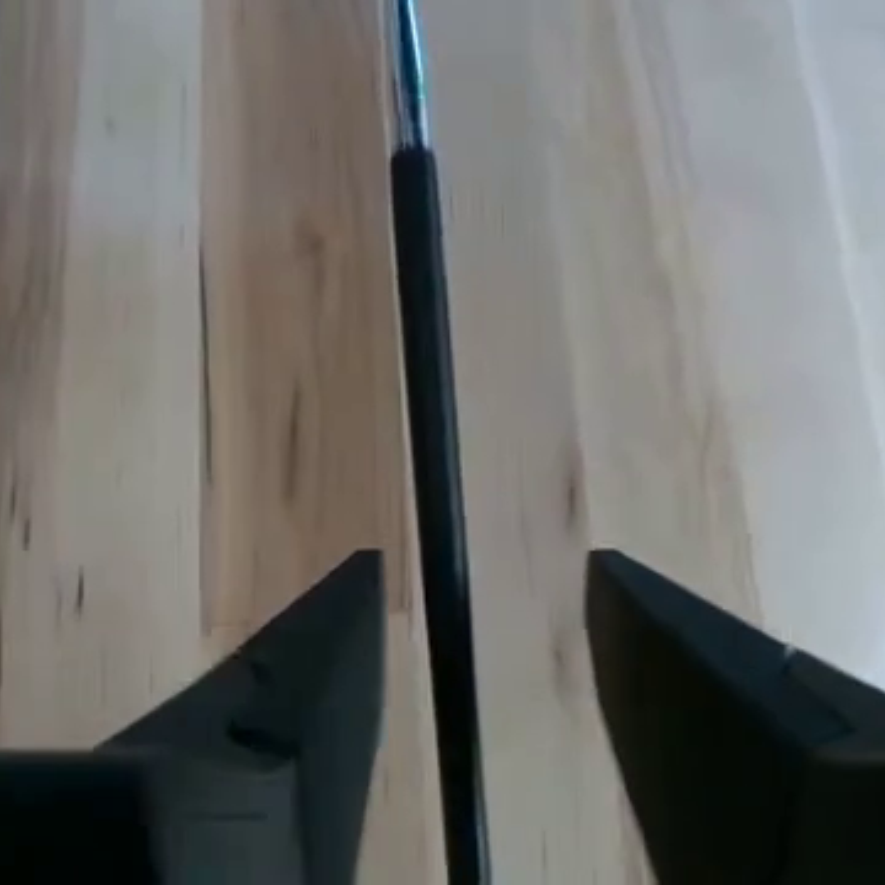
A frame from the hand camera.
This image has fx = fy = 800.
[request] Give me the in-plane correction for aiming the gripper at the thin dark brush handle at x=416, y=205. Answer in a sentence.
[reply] Shift 11 mm left and 48 mm up.
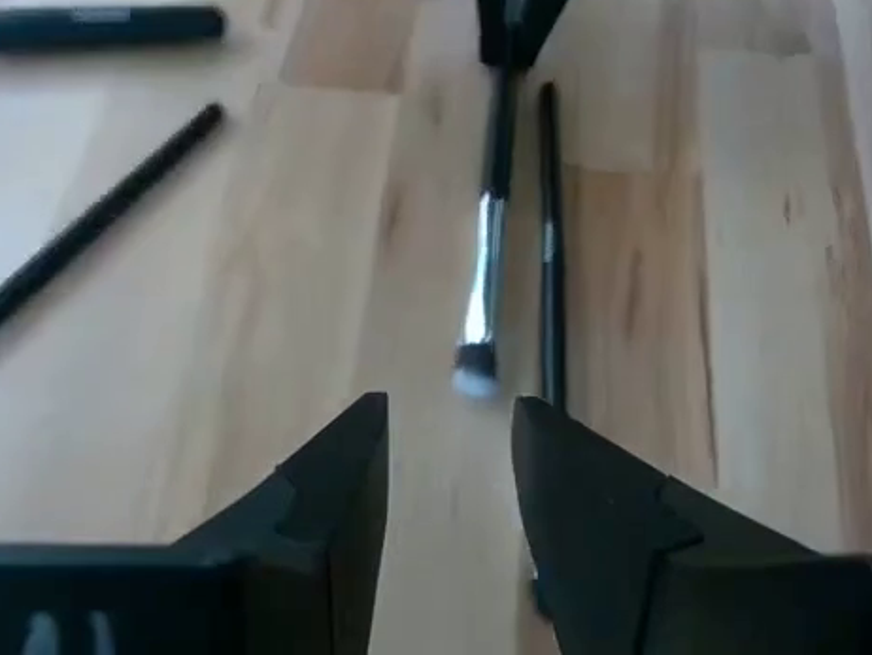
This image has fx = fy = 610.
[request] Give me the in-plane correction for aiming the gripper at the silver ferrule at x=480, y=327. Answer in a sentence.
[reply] Shift 8 mm right and 1 mm up.
